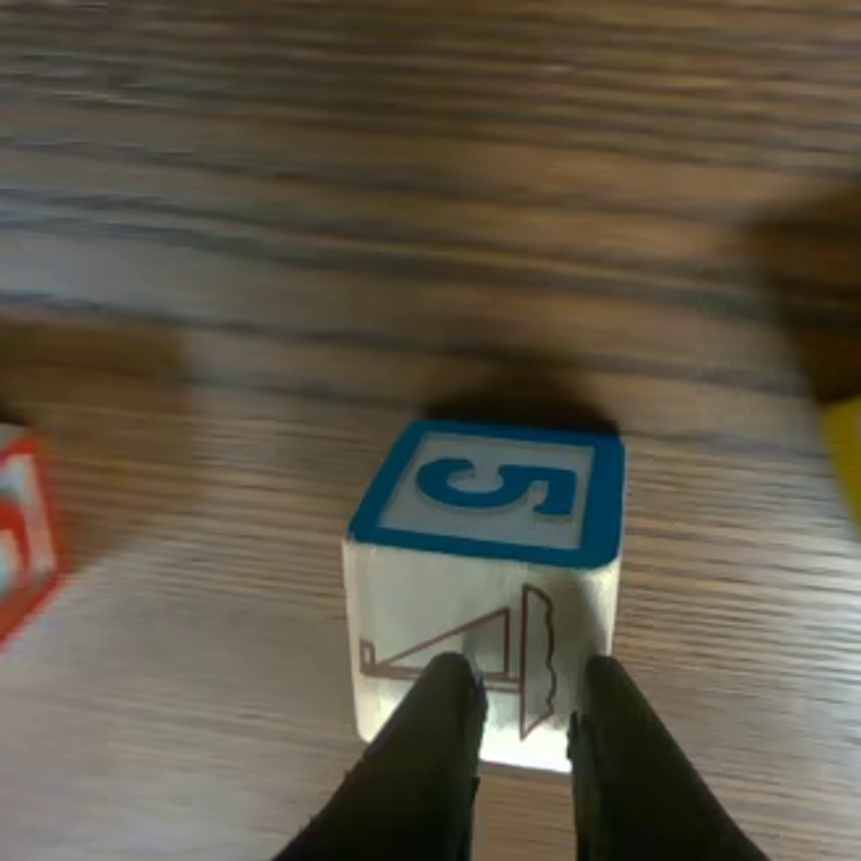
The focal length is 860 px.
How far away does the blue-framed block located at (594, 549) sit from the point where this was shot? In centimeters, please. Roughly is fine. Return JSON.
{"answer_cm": 9}

